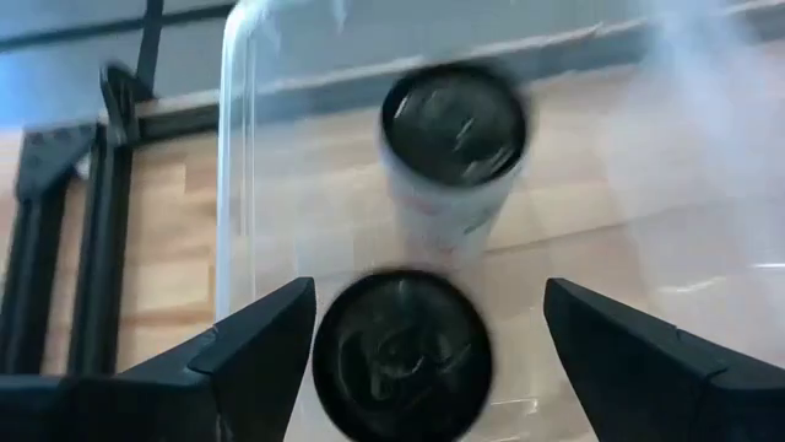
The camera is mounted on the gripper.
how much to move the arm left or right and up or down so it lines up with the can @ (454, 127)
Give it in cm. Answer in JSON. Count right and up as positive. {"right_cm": 1, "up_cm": 4}
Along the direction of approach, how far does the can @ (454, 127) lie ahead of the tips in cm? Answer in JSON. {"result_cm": 5}
